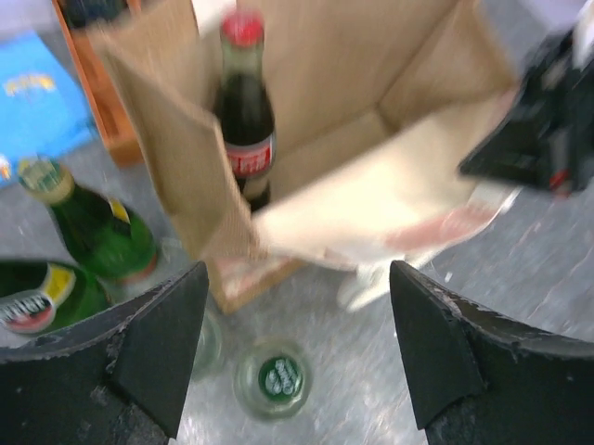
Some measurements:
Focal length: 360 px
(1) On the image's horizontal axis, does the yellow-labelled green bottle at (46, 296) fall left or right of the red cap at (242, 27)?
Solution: left
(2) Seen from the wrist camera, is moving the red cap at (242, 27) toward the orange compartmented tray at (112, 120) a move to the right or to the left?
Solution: left
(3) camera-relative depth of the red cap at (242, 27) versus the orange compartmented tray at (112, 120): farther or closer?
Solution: closer
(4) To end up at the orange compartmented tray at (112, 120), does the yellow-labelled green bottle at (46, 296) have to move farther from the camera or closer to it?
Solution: farther
